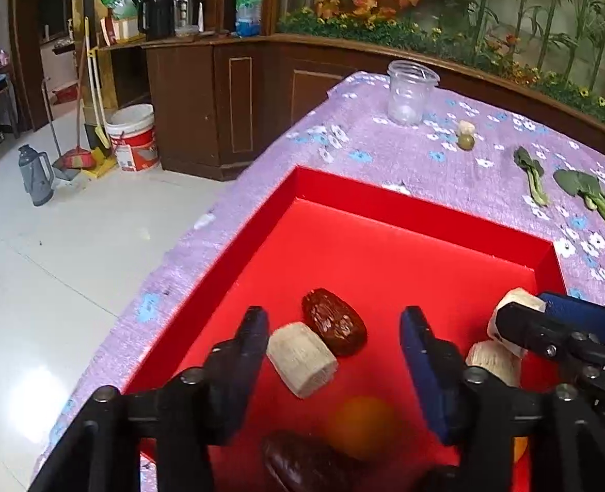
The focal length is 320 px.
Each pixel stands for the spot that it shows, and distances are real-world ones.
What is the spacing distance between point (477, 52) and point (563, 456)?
1.439 meters

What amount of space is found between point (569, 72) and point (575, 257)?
4.416 ft

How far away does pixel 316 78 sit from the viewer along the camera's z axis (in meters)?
1.237

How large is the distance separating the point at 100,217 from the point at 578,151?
1.850m

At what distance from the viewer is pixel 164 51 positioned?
46.17 inches

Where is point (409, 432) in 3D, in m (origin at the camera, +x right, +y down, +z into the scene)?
(0.054, 0.101, 0.142)

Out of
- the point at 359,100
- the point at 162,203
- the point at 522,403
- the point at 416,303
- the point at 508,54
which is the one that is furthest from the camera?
the point at 162,203

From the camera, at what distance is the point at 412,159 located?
0.354 metres

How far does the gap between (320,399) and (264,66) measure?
1.437 m

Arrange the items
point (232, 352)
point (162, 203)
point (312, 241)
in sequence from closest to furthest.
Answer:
point (232, 352)
point (312, 241)
point (162, 203)

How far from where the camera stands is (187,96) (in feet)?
4.318

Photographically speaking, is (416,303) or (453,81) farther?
(453,81)

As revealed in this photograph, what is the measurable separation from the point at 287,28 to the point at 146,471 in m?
1.506

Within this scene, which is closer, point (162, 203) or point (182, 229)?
point (182, 229)

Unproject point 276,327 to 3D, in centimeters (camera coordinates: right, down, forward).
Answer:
(-1.6, 5.0, 18.9)

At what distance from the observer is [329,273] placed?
8.74 inches

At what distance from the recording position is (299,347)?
15.2 centimetres

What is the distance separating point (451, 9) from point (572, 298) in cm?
134.1

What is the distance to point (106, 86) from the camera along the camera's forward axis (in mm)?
1475

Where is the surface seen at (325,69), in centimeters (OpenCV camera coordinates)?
(8.4, -74.6, 120.1)

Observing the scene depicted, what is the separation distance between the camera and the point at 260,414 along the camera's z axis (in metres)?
0.150

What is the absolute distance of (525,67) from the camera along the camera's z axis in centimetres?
93.9

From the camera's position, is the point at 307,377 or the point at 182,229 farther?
the point at 182,229
